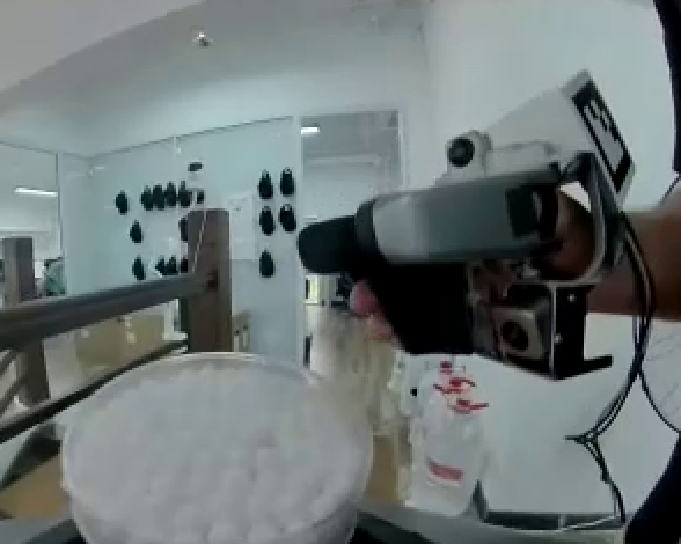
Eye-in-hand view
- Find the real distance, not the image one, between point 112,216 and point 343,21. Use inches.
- About 121.8 inches, straight-line.
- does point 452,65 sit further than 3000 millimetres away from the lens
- nope
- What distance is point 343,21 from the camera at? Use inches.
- 120.4 inches.
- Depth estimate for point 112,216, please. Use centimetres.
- Somewhere near 338.1 centimetres.
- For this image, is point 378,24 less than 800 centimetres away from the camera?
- yep
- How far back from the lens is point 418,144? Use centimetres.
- Estimated at 318.0 centimetres.
